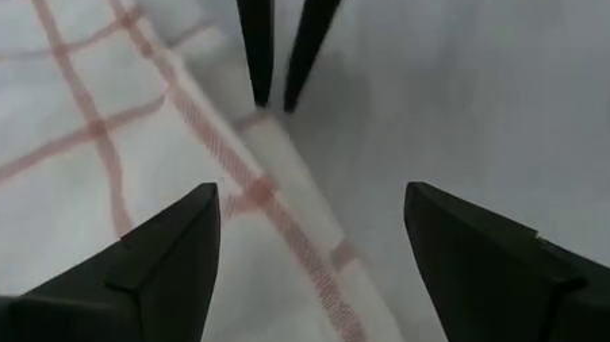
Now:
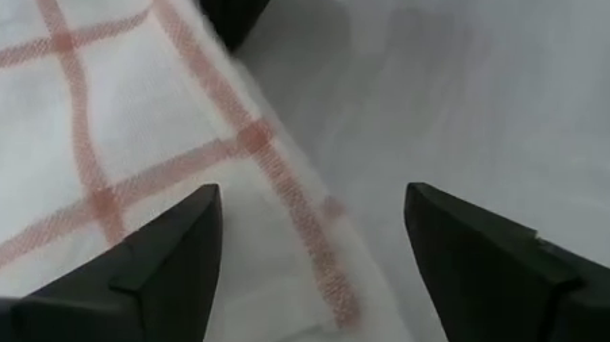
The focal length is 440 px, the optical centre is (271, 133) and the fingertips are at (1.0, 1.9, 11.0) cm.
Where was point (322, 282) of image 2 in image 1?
[330, 311]
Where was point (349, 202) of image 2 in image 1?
[362, 247]
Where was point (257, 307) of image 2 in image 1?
out of view
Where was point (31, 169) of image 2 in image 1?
[79, 238]
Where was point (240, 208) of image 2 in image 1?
[252, 254]
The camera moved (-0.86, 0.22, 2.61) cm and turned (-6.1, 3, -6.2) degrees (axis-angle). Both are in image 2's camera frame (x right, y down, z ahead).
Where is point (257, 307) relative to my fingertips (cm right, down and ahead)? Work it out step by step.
Same point in image 1: out of view, so can't triangulate
Depth ≈ 11.4 cm
Right of the camera = (x - centre x) * depth / focal length = (257 - 271) * 11.4 / 440 = -0.4 cm
Down from the camera = (y - centre y) * depth / focal length = (307 - 133) * 11.4 / 440 = 4.5 cm
Offset = (right, down, depth) - fingertips = (-0.4, 4.5, 11.4) - (1.0, 1.9, 11.0) = (-1.4, 2.6, 0.4) cm
Between the fingers? no
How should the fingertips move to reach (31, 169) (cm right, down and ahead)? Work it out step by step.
Same point in image 1: (79, 238)
Lens distortion: small
Corrected for the turn = (79, 238) rotated by (6.1, -3, 6.2) degrees = (47, 169)
Shift in x = 47 - 31 = 16 px
Pixels from centre = 47 - 271 = -224 px
Depth = (focal length * move right - pixels from centre * move ahead) / shift = (440 * (-0.86) - (-224) * 2.61) / 16 = (-378.4 - (-584.64)) / 16 = 206.24 / 16 = 12.9 cm
Right of the camera = (x - centre x) * depth / focal length = (31 - 271) * 12.9 / 440 = -7.0 cm
Down from the camera = (y - centre y) * depth / focal length = (169 - 133) * 12.9 / 440 = 1.1 cm
Offset = (right, down, depth) - fingertips = (-7.0, 1.1, 12.9) - (1.0, 1.9, 11.0) = (-8.0, -0.8, 1.9) cm
Between the fingers? no
